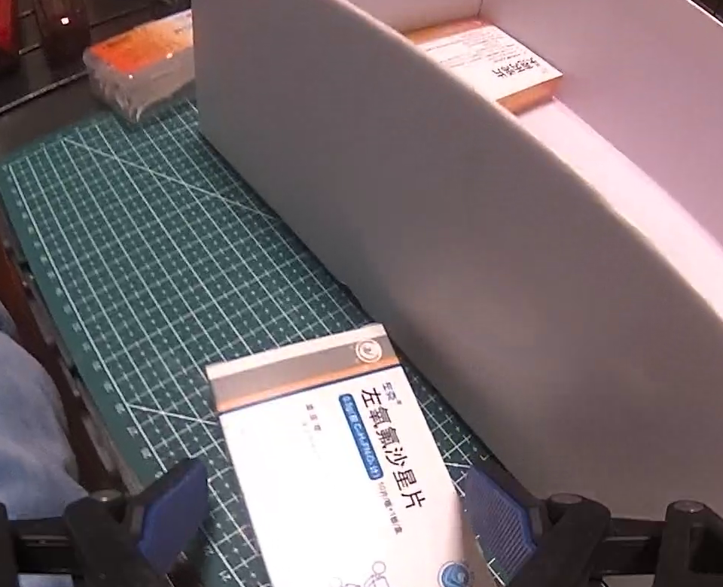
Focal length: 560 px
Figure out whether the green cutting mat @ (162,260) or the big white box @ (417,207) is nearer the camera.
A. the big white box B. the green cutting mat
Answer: A.
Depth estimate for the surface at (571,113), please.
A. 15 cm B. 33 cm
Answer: B.
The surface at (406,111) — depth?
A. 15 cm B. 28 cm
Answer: A.
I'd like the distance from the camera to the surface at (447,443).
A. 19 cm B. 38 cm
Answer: A.
